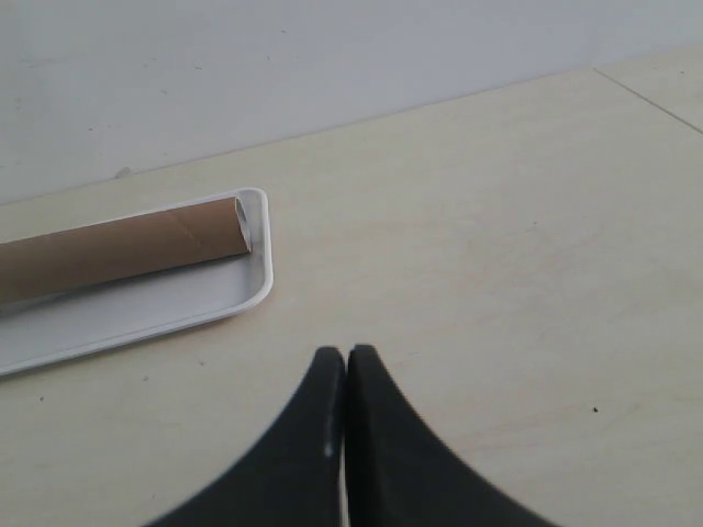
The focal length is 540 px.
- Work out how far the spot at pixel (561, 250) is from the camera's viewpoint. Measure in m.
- The spot at pixel (561, 250) sits about 0.421 m away.
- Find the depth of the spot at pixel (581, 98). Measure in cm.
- It's 63.6 cm away.
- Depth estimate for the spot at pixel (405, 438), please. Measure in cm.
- I'd estimate 8.0 cm.
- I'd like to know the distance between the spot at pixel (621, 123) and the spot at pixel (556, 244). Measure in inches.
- roughly 8.8 in
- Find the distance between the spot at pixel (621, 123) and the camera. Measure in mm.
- It's about 569 mm away.
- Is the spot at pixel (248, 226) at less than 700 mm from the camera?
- Yes.
